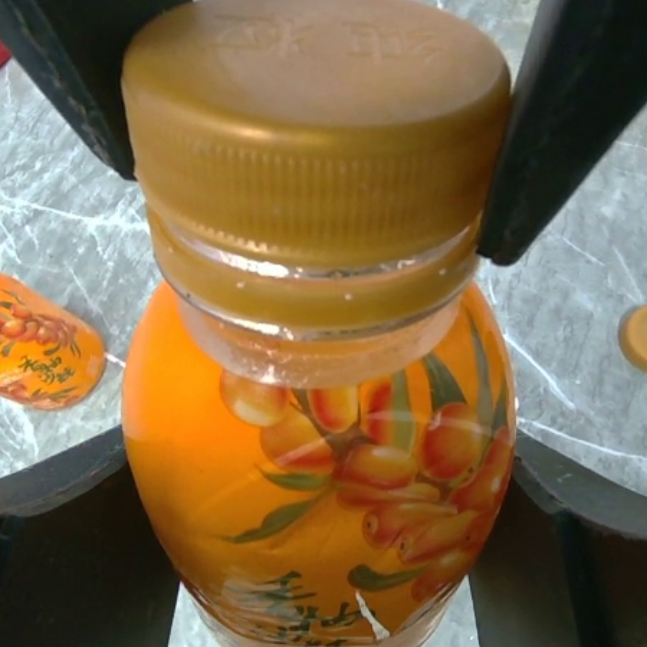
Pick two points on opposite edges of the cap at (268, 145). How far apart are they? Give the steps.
Physical size: about 3.7 cm
Endpoints: (138, 178), (508, 87)
Size in the image = sqrt((508 - 138)^2 + (178 - 87)^2) = 381 px
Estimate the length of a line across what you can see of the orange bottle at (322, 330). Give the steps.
Physical size: about 5.2 cm
Endpoints: (137, 330), (498, 330)
Size in the image = 498 - 137 = 361 px
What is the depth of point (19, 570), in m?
0.064
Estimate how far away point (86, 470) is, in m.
0.088
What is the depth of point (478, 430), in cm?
7.5
